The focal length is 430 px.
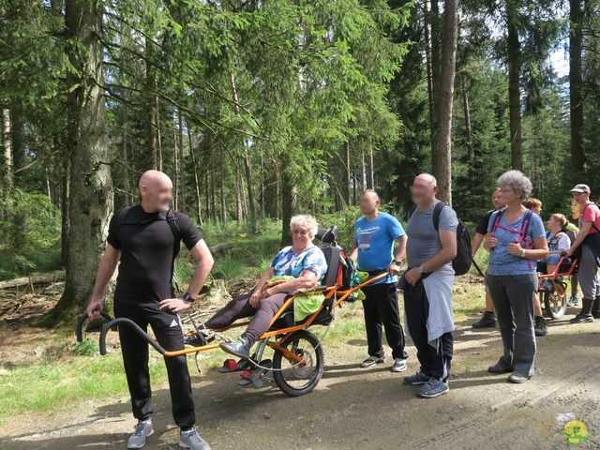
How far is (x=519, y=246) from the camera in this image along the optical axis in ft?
14.2

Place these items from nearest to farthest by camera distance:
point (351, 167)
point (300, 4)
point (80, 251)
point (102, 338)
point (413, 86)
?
point (102, 338), point (80, 251), point (300, 4), point (413, 86), point (351, 167)

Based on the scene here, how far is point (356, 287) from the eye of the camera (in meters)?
4.80

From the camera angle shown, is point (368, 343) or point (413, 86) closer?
point (368, 343)

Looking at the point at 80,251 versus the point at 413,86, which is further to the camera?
the point at 413,86

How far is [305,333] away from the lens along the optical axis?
4402mm

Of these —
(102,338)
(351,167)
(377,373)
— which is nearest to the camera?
(102,338)

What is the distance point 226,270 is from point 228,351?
7.06m

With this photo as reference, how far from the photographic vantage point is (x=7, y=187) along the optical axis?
30.4 ft

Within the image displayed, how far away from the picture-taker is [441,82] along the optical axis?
927 centimetres

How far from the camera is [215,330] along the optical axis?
3.98 metres

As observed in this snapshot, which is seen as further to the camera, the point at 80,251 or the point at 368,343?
the point at 80,251

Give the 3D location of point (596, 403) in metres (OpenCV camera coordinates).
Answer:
(2.62, 1.58, 3.84)

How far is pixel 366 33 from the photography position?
11172 mm

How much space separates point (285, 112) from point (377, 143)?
25.8 feet

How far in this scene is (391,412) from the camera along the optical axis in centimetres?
386

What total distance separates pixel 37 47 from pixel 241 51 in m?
2.86

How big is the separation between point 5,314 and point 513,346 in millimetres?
8692

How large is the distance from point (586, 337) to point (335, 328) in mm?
3521

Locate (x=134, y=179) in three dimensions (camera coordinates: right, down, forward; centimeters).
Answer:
(-818, -225, 2150)

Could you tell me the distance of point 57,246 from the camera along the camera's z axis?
16.3 m

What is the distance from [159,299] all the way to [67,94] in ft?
17.1

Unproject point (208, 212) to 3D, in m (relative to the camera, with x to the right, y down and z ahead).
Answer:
(-7.70, -1.07, 36.66)
